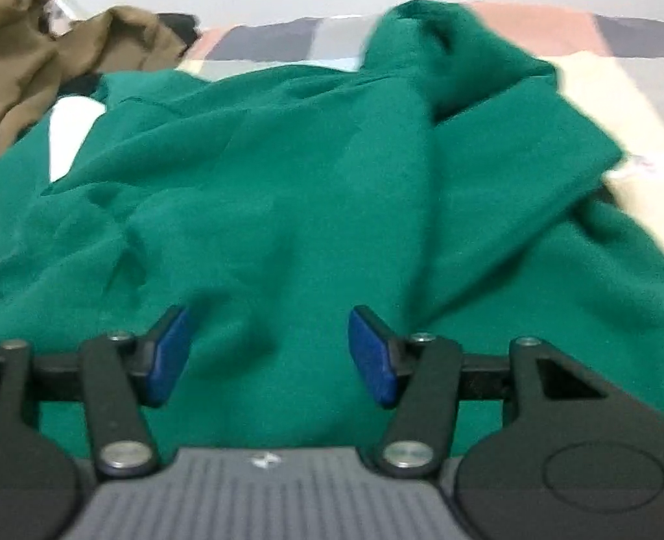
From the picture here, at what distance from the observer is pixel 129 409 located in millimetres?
69

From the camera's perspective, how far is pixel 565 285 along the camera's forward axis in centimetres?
23.9

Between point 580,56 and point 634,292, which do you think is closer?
point 634,292

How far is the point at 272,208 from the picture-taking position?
0.907 ft

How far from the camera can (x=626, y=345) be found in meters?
0.202

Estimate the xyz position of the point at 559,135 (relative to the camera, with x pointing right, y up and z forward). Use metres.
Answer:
(0.152, 0.082, 0.285)

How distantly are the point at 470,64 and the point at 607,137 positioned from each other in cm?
13.5

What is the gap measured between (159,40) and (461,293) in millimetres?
685

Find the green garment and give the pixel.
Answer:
[294,189]

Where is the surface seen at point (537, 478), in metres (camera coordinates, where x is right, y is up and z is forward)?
(0.027, -0.028, 0.055)

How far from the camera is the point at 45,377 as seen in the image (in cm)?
8.1

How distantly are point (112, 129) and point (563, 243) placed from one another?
0.361m

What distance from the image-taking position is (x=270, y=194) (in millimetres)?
289

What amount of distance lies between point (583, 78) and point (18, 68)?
29.46 inches

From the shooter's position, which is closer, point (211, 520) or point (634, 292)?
point (211, 520)

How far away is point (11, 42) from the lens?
20.83 inches

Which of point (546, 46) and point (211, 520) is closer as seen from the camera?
point (211, 520)

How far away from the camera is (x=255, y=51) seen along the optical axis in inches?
27.93
